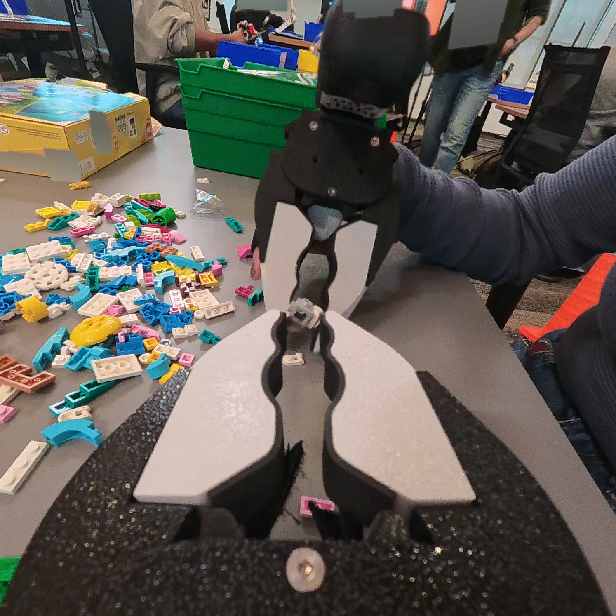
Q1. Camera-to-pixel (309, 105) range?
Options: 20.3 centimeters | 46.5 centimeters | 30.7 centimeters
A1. 46.5 centimeters

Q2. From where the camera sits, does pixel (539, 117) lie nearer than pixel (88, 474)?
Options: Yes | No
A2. No

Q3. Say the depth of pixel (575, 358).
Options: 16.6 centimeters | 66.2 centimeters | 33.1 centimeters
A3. 33.1 centimeters

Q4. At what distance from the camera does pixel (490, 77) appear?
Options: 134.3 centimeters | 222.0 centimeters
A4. 222.0 centimeters

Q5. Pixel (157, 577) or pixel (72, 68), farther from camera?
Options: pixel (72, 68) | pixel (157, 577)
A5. pixel (72, 68)

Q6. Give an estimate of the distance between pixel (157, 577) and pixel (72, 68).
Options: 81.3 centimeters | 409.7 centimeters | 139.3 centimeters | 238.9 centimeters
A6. 409.7 centimeters

